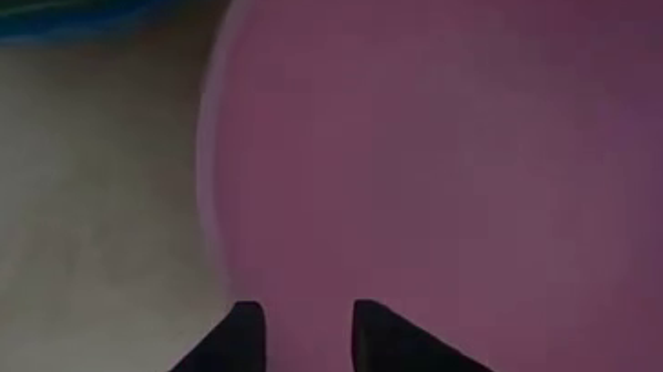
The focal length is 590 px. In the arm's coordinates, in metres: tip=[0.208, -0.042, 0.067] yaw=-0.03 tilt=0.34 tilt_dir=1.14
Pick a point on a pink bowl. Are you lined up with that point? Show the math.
Pink bowl: pixel (520, 134)
Going straight down, the gripper lands at: (284, 297)
Gap right in the picture ≈ 0.074 m
Gap up in the picture ≈ 0.042 m
Picture right, in the arm's axes = (cos(yaw), sin(yaw)) = (cos(-0.03), sin(-0.03)) = (1.000, -0.030)
Picture up, in the arm's axes = (-sin(yaw), cos(yaw)) = (0.030, 1.000)
Move = gap right × picture right + gap up × picture up = 0.074 × (1.000, -0.030) + 0.042 × (0.030, 1.000) = (0.075, 0.040) m
New position = tip + move = (0.208, -0.042) + (0.075, 0.040) = (0.283, -0.002) m
Length of the move = √(0.075² + 0.040²) = 0.085 m
Lined up (within 0.02 m)? 0.085 ≥ 0.02, so no
